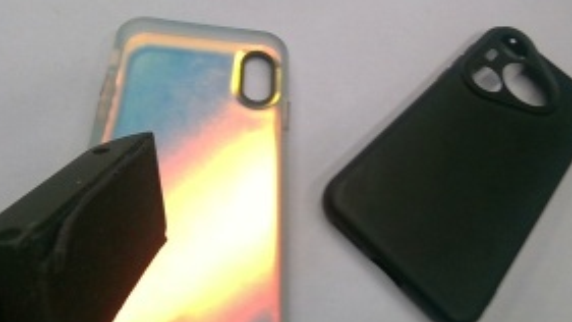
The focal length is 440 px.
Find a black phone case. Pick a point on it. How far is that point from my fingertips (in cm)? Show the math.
Where the fingertips would meet: pixel (373, 148), depth ≈ 11.2 cm
Black phone case: pixel (436, 198), depth ≈ 18.6 cm
Forward = object depth - fingertip depth = 18.6 - 11.2 = 7.4 cm
Right of the fingertips ≈ 3.3 cm
Down from the fingertips ≈ 2.2 cm
Straight-line distance = √(forward² + right² + down²) = √(7.4² + 3.3² + 2.2²) = 8.4 cm
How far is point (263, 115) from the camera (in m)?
0.195
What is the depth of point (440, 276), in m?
0.169
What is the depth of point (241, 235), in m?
0.167
